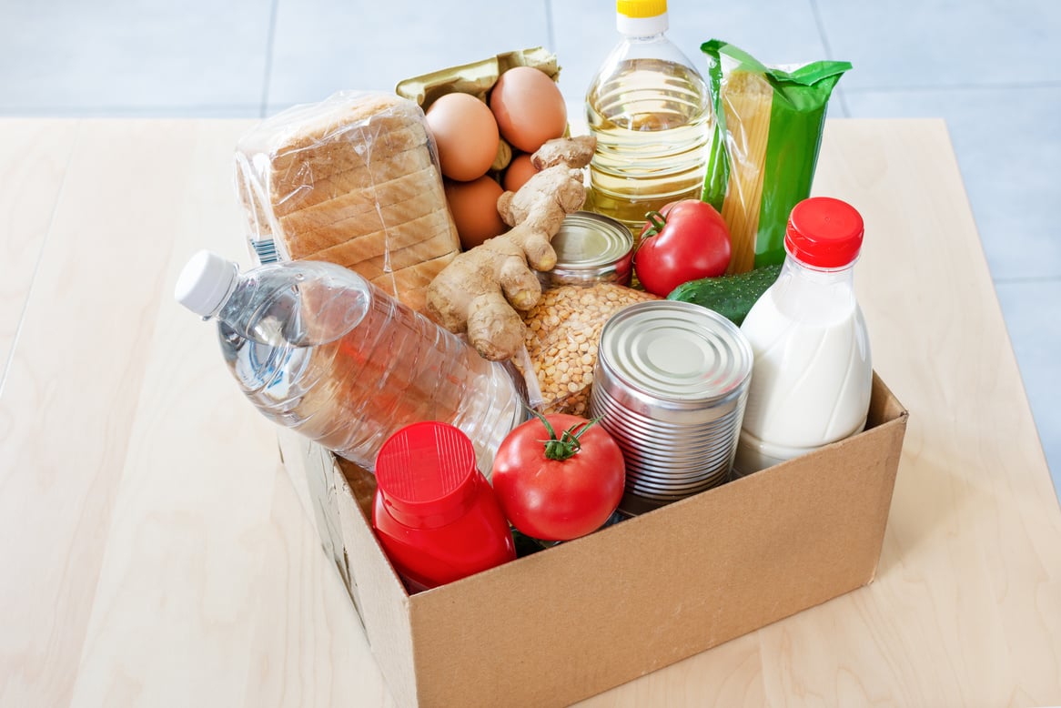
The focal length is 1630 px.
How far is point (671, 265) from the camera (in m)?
0.986
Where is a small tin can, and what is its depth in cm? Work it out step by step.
Position in the image: (671, 398)
Endpoints: (669, 502), (671, 300)
Size in pixels = sqrt((671 - 669)^2 + (502 - 300)^2) = 202 px
Actual size: about 10.8 cm
Distance from the camera = focal length * actual size / size in pixels = 1630 * 10.8 / 202 = 87.1 cm
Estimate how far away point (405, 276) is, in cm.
99.1
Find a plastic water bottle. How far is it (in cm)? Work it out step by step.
Position in the image: (347, 356)
Endpoints: (178, 286), (512, 426)
Size in pixels = sqrt((512 - 178)^2 + (426 - 286)^2) = 362 px
Actual size: about 19.8 cm
Distance from the camera = focal length * actual size / size in pixels = 1630 * 19.8 / 362 = 89.2 cm
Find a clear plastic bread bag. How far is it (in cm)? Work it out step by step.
Position in the image: (348, 191)
Endpoints: (242, 136), (459, 248)
Size in pixels = sqrt((459 - 242)^2 + (248 - 136)^2) = 244 px
Actual size: about 14.4 cm
Distance from the camera = focal length * actual size / size in pixels = 1630 * 14.4 / 244 = 96.2 cm
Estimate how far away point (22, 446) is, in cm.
104.7
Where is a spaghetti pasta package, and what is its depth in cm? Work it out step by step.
Position in the image: (762, 146)
Endpoints: (752, 268), (771, 69)
Size in pixels = sqrt((771 - 752)^2 + (268 - 69)^2) = 200 px
Actual size: about 12.1 cm
Distance from the camera = focal length * actual size / size in pixels = 1630 * 12.1 / 200 = 98.6 cm
